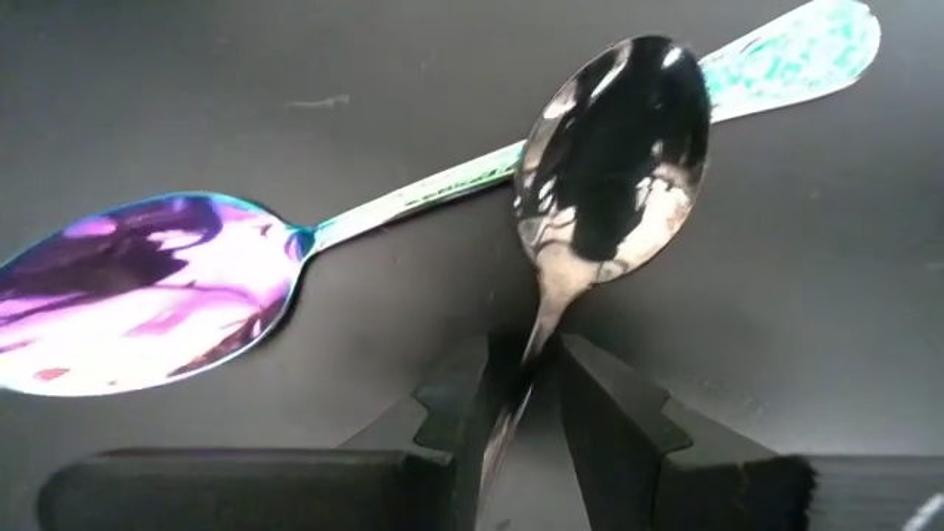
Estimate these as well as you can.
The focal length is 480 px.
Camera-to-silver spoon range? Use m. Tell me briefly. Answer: Estimated at 0.096m.
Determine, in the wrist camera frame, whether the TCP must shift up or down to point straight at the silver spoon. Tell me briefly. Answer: I'd say up.
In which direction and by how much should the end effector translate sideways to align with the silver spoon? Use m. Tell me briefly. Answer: Around 0.017m right.
